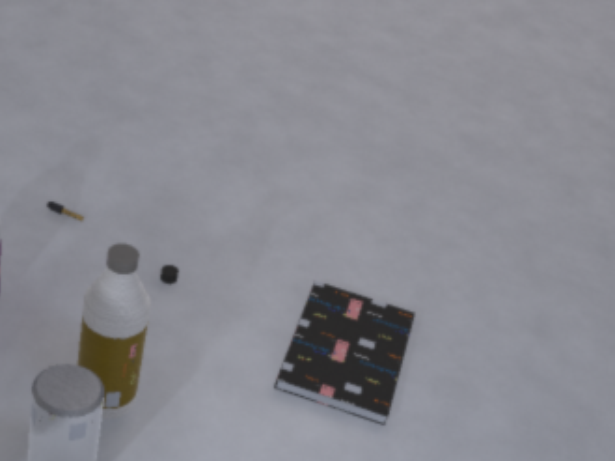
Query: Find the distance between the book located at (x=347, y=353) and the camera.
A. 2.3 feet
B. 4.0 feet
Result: B
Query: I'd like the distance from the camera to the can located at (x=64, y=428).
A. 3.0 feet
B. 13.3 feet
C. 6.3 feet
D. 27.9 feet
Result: A
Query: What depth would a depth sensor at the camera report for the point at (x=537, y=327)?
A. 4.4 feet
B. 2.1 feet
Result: A
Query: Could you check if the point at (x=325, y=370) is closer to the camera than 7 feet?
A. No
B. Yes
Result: B
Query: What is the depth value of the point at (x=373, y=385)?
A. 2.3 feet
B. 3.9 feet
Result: B
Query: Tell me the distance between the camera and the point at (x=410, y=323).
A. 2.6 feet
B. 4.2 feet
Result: B
